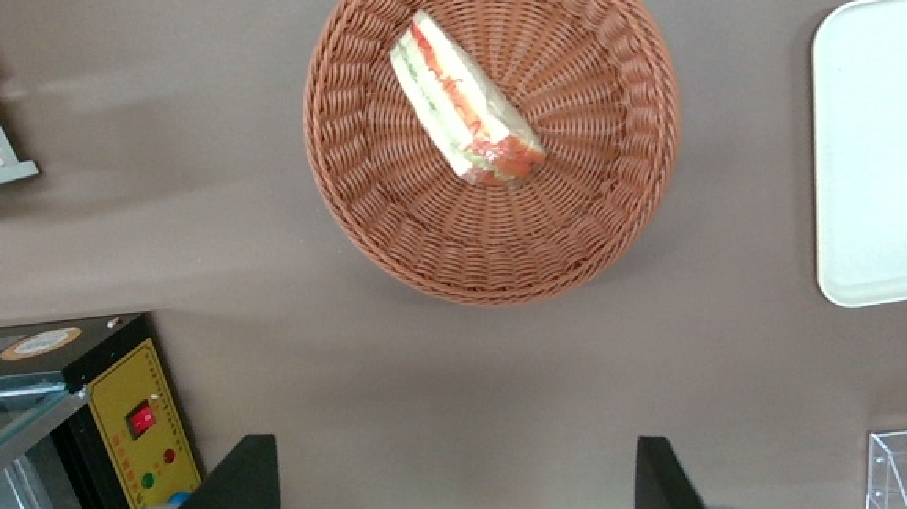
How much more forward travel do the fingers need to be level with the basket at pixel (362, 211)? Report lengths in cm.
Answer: The fingertips would draw level with the basket at pixel (362, 211) after a forward move of 36.2 cm.
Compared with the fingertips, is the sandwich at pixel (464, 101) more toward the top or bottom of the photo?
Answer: The sandwich at pixel (464, 101) is closer to the top edge than the fingertips.
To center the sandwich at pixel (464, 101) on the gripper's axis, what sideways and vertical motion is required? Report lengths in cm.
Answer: The sideways and vertical offset from the gripper's axis to the sandwich at pixel (464, 101) is 1.6 cm left and 11.0 cm up.
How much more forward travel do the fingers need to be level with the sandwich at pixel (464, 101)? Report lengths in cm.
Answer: The fingertips would draw level with the sandwich at pixel (464, 101) after a forward move of 27.8 cm.
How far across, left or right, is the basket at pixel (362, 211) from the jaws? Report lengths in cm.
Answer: For the fingers to line up with the basket at pixel (362, 211), the hand should shift 10.8 cm left.
